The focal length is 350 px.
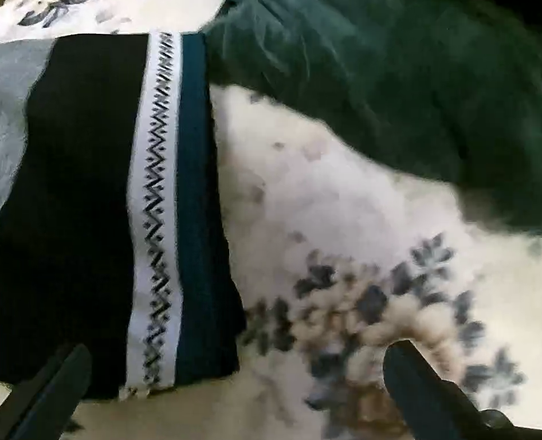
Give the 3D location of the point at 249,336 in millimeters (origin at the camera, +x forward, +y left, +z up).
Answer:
(220, 13, -75)

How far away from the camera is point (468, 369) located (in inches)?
9.05

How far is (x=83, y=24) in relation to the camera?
36.0 centimetres

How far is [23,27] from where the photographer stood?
1.165ft

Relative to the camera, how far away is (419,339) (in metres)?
0.235

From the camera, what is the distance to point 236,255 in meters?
0.240

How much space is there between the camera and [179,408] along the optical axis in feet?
0.642

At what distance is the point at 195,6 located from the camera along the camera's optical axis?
387 millimetres

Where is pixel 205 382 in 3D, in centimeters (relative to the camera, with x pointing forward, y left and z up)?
(20.2, 4.0, -10.3)

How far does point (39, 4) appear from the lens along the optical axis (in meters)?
0.376

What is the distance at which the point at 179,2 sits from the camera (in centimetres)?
39.0
